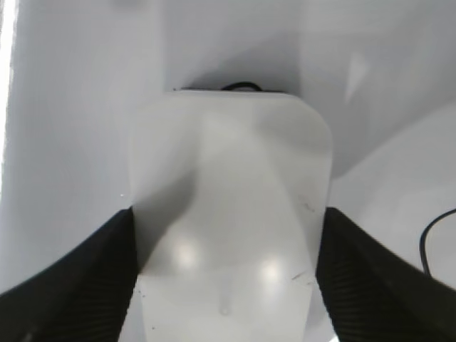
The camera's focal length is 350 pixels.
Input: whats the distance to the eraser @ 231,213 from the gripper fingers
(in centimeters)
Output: 1.5 cm
